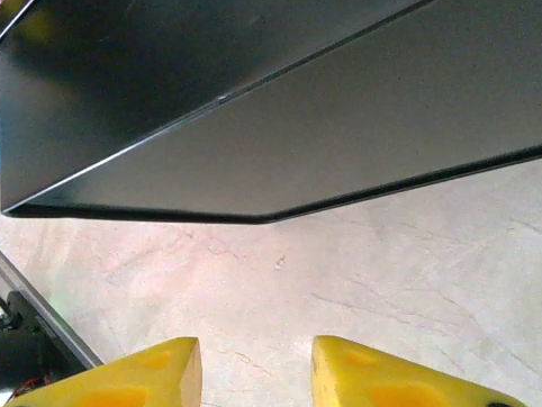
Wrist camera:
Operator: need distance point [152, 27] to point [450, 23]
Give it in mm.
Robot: 70mm
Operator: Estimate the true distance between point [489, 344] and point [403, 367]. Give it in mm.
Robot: 167mm
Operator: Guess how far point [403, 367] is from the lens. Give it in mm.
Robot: 76mm
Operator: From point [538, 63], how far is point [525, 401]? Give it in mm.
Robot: 169mm
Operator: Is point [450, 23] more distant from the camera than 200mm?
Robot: no
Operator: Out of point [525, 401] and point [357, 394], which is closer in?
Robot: point [357, 394]
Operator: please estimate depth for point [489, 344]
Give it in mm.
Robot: 216mm
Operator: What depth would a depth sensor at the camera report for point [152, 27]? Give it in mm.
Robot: 109mm
